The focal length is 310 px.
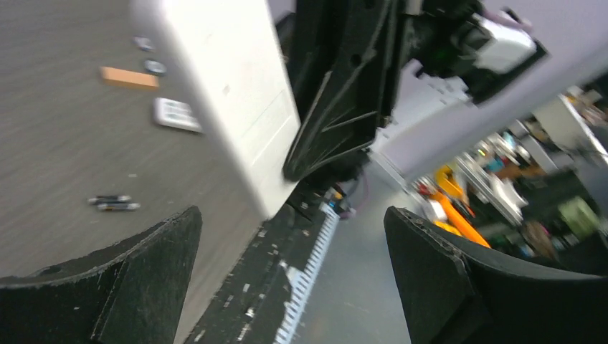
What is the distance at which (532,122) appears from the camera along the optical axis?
858 millimetres

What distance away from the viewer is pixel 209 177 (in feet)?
1.656

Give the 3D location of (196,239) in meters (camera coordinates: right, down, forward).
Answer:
(-0.048, 0.030, 0.139)

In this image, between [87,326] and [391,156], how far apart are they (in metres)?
0.894

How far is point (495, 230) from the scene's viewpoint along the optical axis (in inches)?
54.18

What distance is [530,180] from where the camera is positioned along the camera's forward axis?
1284mm

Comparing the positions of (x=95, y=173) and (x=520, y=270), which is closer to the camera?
(x=520, y=270)

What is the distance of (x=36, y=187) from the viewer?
1.153 ft

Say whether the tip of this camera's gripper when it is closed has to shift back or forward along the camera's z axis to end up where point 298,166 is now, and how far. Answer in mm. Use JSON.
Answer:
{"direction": "forward", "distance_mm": 27}

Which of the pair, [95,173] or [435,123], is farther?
[435,123]

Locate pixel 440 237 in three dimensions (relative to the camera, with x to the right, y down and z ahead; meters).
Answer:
(0.045, 0.021, 0.101)

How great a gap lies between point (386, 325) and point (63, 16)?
76.6 cm

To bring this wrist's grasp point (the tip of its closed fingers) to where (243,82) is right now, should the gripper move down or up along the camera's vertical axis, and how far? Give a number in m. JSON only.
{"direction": "up", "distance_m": 0.054}

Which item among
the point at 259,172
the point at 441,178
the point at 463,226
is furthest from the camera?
the point at 441,178

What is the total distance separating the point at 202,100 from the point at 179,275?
66 millimetres

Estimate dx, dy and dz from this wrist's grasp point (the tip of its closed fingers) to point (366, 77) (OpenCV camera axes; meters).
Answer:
(0.041, -0.077, 0.041)

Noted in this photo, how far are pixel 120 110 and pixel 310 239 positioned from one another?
0.375m

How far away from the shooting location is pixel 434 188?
39.21 inches

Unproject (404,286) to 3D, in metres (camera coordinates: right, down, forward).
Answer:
(0.041, 0.046, 0.125)

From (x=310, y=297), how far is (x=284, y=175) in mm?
386

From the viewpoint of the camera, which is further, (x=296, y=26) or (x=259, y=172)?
(x=296, y=26)

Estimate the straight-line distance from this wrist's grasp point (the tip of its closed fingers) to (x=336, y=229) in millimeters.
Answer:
490

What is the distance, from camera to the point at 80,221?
36.1 centimetres

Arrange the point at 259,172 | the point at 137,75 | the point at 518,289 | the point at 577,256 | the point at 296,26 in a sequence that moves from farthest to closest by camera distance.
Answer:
the point at 577,256 > the point at 137,75 > the point at 296,26 > the point at 259,172 > the point at 518,289

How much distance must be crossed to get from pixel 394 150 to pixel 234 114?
2.672ft

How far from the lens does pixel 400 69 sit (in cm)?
20.4

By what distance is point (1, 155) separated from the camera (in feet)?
1.137
